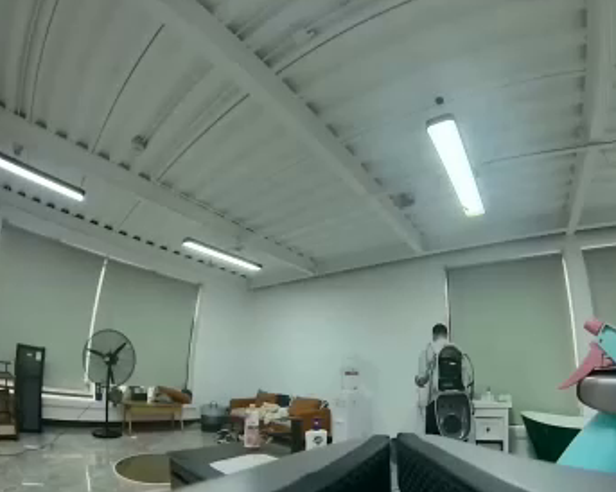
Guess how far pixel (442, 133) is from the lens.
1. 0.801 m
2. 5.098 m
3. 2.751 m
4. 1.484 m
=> 4.
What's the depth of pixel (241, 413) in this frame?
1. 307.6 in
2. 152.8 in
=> 2.
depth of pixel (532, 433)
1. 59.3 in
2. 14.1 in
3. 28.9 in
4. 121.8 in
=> 1.
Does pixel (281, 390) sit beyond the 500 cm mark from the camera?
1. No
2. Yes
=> 1.
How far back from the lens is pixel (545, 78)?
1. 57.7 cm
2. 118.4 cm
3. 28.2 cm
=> 2.
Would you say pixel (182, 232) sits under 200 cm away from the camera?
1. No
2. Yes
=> 1.
